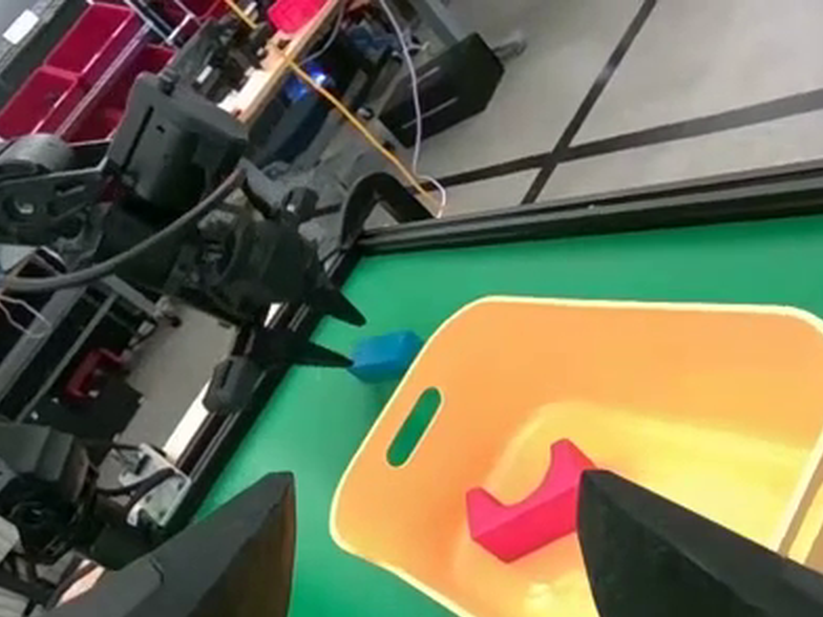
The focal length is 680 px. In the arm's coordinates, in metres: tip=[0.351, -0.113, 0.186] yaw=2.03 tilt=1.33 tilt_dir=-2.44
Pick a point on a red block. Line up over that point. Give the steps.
Red block: pixel (528, 508)
Going straight down, the gripper lands: below the image
Gap right in the image: about -0.068 m
Gap up in the image: about 0.127 m
Image right, in the arm's axes = (cos(yaw), sin(yaw)) = (cos(2.03), sin(2.03)) = (-0.443, 0.896)
Image up, in the arm's axes = (-sin(yaw), cos(yaw)) = (-0.896, -0.443)
Move = gap right * image right + gap up * image up = -0.068 * (-0.443, 0.896) + 0.127 * (-0.896, -0.443) = (-0.084, -0.117) m
Goal = tip + move = (0.351, -0.113) + (-0.084, -0.117) = (0.267, -0.230) m
Length of the move = sqrt((-0.084)^2 + (-0.117)^2) = 0.144 m
Lined up to begin with (within 0.02 m)? 0.144 >= 0.02, so no
